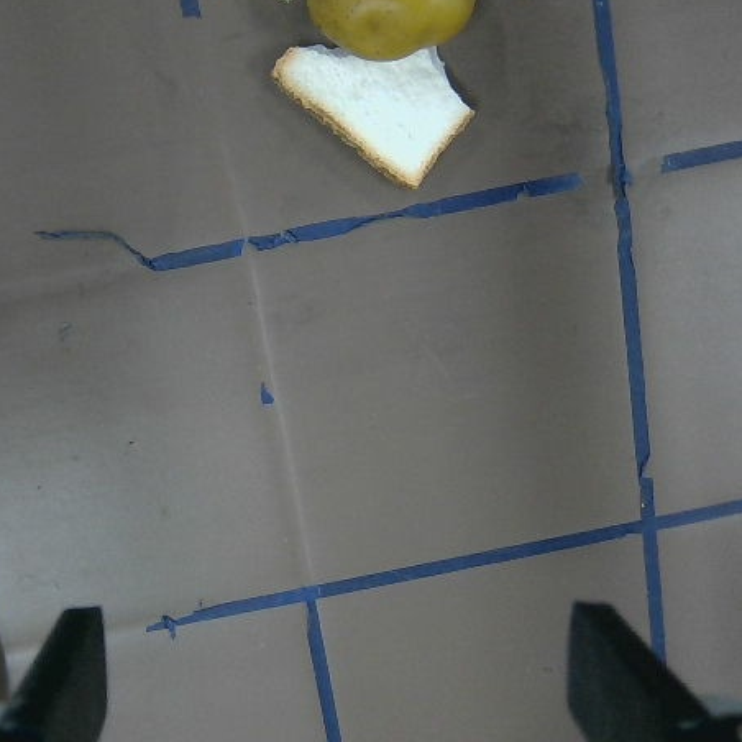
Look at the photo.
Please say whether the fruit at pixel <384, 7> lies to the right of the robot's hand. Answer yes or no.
yes
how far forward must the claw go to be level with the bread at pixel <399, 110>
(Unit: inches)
I'd say 12 in.
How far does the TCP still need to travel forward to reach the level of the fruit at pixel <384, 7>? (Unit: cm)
Close to 26 cm.
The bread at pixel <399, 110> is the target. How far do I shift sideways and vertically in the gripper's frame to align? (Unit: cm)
It's 6 cm right and 16 cm up in the gripper's frame.
